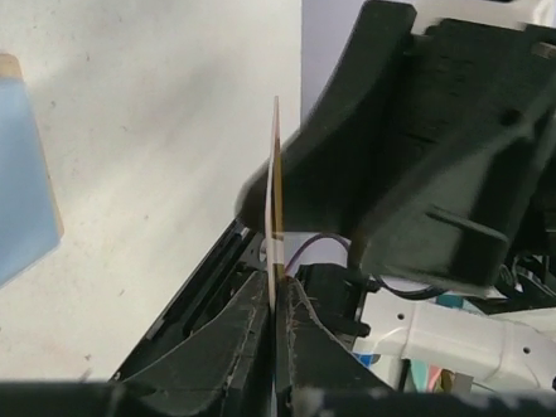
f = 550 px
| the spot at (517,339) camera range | 0.503 m. |
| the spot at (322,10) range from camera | 0.695 m. |
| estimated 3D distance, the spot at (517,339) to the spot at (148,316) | 0.338 m. |
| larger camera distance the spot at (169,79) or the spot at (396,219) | The spot at (169,79). |
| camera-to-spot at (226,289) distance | 0.544 m. |
